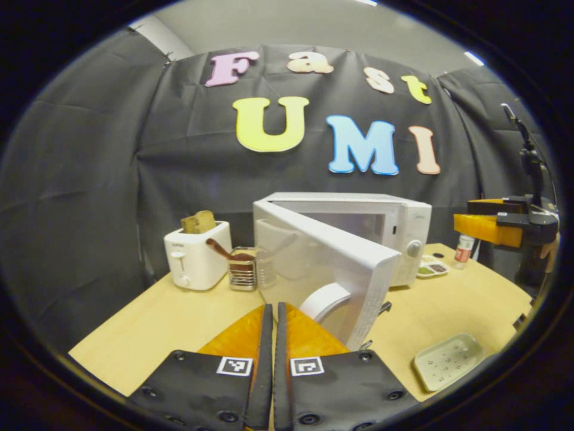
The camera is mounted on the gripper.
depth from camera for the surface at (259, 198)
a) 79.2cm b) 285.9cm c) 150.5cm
a)

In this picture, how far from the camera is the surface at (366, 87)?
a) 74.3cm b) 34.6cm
a)

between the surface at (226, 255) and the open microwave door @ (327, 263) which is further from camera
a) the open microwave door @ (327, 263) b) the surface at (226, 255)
b)

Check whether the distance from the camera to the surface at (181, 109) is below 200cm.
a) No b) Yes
b)

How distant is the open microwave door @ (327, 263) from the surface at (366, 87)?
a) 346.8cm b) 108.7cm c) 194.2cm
b)

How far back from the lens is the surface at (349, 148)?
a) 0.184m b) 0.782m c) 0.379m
b)

